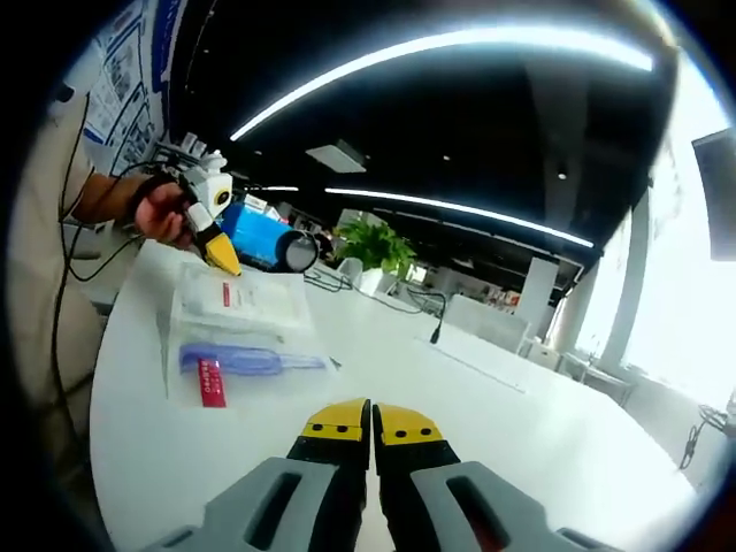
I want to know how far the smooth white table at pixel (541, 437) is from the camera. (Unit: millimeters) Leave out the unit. 212
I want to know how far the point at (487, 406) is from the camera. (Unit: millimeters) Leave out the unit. 281
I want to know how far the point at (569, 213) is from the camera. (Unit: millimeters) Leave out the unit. 2779
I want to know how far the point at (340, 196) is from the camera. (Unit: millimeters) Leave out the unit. 5265
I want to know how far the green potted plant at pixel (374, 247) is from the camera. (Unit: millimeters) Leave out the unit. 981
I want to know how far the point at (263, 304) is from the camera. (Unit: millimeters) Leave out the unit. 239
